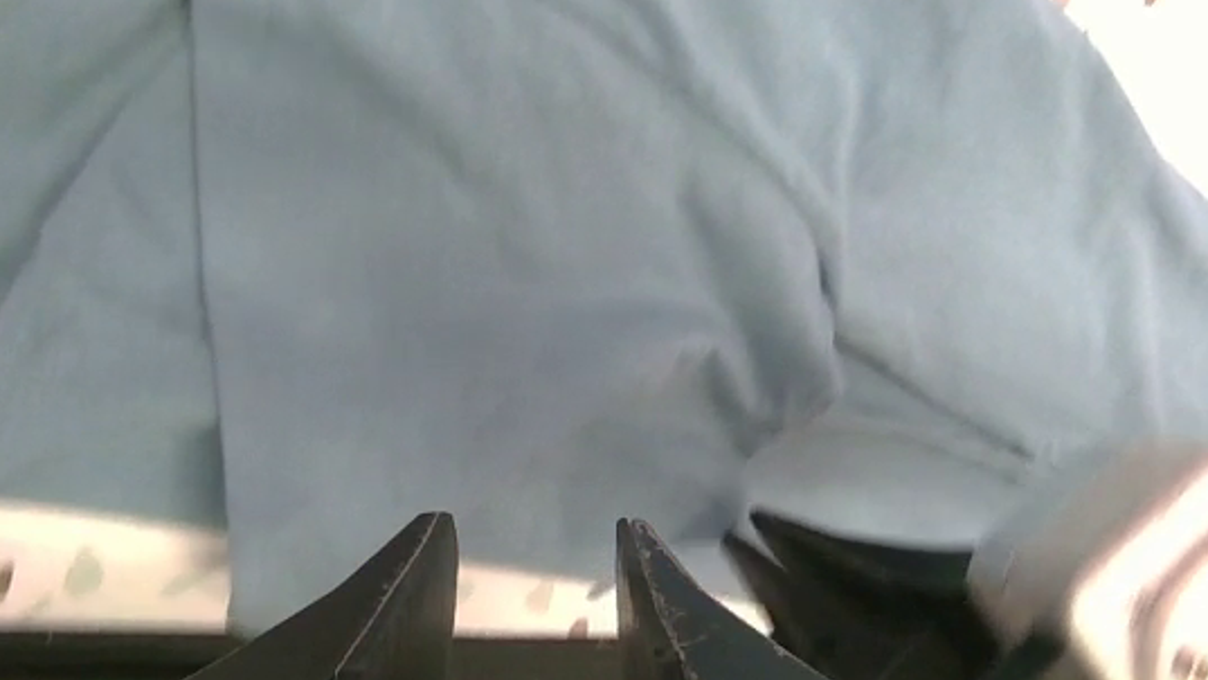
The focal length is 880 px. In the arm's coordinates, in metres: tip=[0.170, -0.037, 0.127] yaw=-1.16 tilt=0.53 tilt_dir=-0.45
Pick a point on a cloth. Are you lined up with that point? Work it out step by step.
Cloth: at (320, 190)
Going straight down, the gripper lands at: (372, 278)
Offset right in the picture ≈ -0.011 m
Offset up in the picture ≈ 0.025 m
Picture right, in the arm's axes = (cos(yaw), sin(yaw)) = (cos(-1.16), sin(-1.16)) = (0.399, -0.917)
Picture up, in the arm's axes = (-sin(yaw), cos(yaw)) = (0.917, 0.399)
Move = offset right × picture right + offset up × picture up = -0.011 × (0.399, -0.917) + 0.025 × (0.917, 0.399) = (0.019, 0.020) m
New position = tip + move = (0.170, -0.037) + (0.019, 0.020) = (0.189, -0.017) m
Length of the move = √(0.019² + 0.020²) = 0.028 m
Lined up (within 0.02 m)? 0.028 ≥ 0.02, so no
